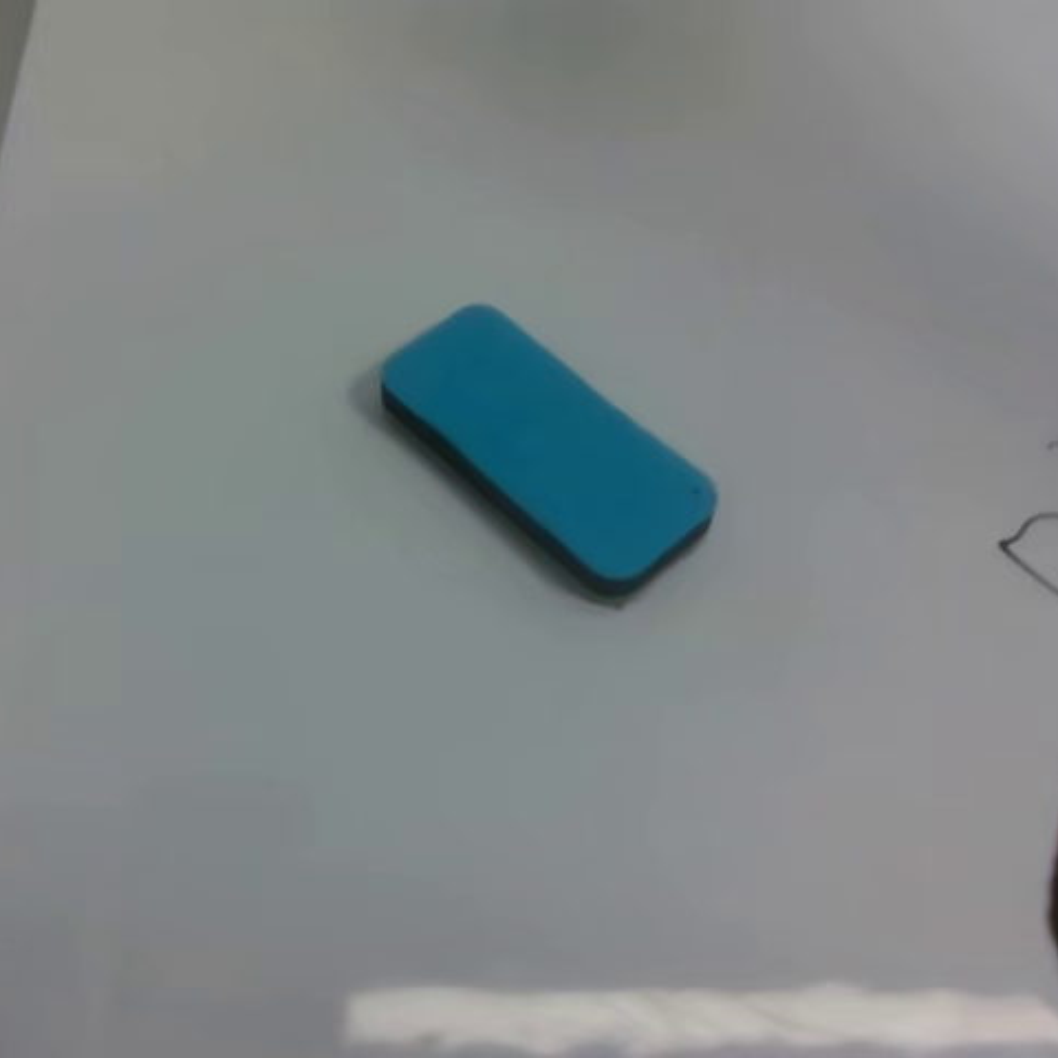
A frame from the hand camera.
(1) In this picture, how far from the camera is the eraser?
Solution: around 387 millimetres
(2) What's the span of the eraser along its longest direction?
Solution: around 105 millimetres
